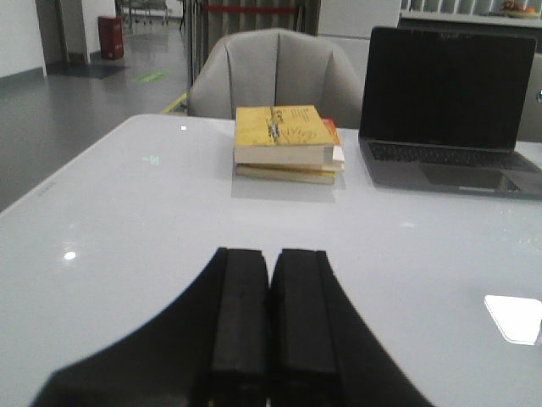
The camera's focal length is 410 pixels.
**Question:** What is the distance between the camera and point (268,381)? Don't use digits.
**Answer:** seven centimetres

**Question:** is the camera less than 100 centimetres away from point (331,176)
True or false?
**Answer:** true

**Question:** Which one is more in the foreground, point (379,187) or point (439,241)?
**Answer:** point (439,241)

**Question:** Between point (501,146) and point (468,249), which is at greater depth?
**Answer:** point (501,146)

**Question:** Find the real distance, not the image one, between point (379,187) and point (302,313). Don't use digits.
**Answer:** fifty-seven centimetres

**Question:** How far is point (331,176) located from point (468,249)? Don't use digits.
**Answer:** twenty-two centimetres

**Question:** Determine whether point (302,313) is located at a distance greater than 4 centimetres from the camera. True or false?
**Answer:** true

